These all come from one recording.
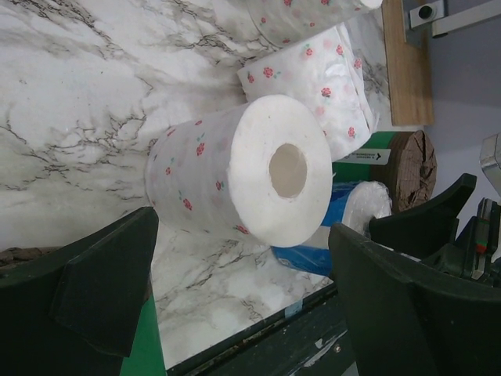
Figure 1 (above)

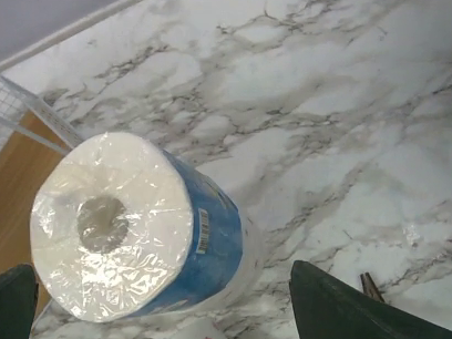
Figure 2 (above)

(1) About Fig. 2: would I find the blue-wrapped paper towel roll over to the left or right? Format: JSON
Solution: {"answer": "left"}
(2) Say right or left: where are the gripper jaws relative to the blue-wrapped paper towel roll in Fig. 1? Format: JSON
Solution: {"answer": "left"}
